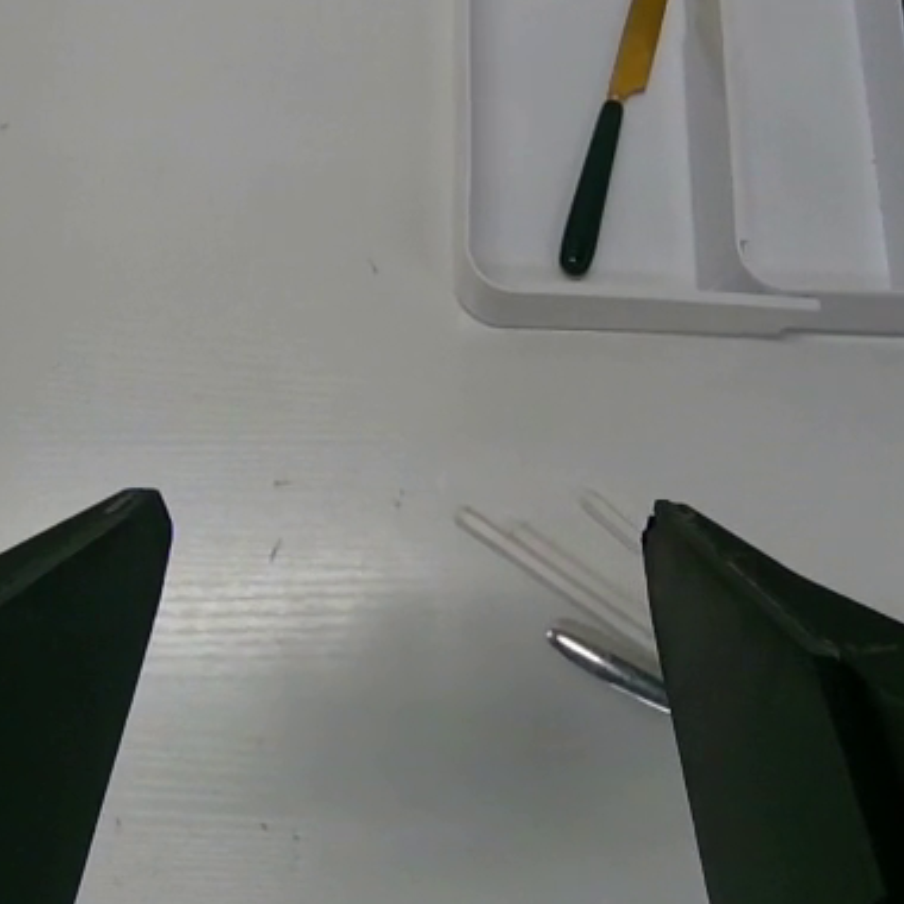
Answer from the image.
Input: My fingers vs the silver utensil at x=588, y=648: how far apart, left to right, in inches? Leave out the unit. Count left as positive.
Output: -2.5
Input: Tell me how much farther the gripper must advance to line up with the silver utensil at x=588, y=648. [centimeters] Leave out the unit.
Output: 7.4
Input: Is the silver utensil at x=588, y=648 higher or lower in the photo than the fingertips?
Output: lower
